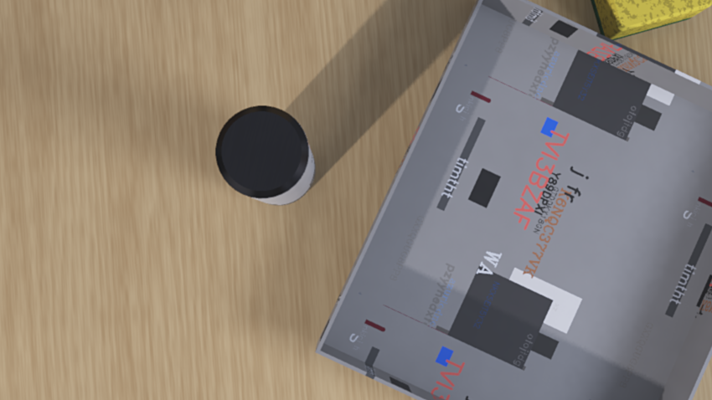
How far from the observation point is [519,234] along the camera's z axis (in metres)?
0.570

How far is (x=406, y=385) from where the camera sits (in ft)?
1.798

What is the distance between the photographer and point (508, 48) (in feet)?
1.888

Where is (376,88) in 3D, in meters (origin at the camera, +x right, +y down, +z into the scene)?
(0.015, -0.083, 0.575)

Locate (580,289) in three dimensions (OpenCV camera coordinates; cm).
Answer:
(16.4, 6.6, 57.0)

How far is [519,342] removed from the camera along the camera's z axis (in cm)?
56.7

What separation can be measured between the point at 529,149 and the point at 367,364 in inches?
7.75

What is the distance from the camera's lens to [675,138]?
57.6 centimetres

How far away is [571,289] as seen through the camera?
1.869ft

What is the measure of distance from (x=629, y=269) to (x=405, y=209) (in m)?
0.170

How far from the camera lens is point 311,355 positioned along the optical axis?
56.7 centimetres

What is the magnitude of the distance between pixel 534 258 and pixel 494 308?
47mm

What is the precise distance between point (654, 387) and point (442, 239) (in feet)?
0.619

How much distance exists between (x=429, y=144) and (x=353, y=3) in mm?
119

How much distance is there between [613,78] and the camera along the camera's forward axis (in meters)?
0.576

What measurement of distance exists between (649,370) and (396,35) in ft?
1.011

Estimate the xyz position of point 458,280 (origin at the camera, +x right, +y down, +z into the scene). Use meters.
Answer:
(0.075, 0.059, 0.568)

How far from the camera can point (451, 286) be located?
0.568m
